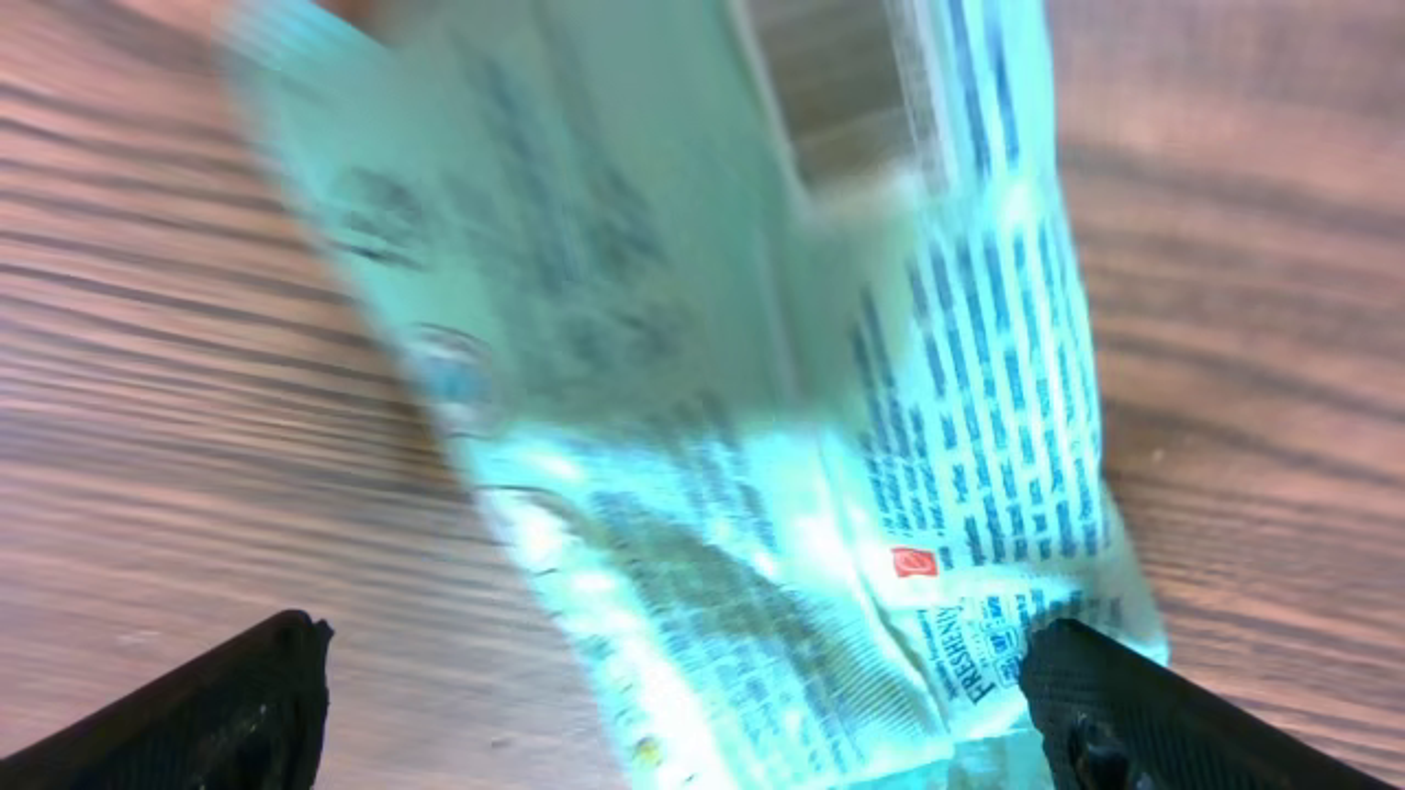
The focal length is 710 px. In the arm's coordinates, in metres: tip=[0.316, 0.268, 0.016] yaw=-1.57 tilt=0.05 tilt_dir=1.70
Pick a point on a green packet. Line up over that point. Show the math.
Green packet: at (699, 251)
Spot straight below the gripper: (701, 562)
Error right in the image ≈ 0.000 m
Error up in the image ≈ 0.049 m
Image right, in the arm's axes = (cos(yaw), sin(yaw)) = (cos(-1.57), sin(-1.57)) = (0.001, -1.000)
Image up, in the arm's axes = (-sin(yaw), cos(yaw)) = (1.000, 0.001)
Move = error right × image right + error up × image up = 0.000 × (0.001, -1.000) + 0.049 × (1.000, 0.001) = (0.049, 0.000) m
New position = tip + move = (0.316, 0.268) + (0.049, 0.000) = (0.365, 0.268) m
Length of the move = √(0.049² + 0.000²) = 0.049 m
Lined up before moving (within 0.02 m)? 0.049 ≥ 0.02, so no
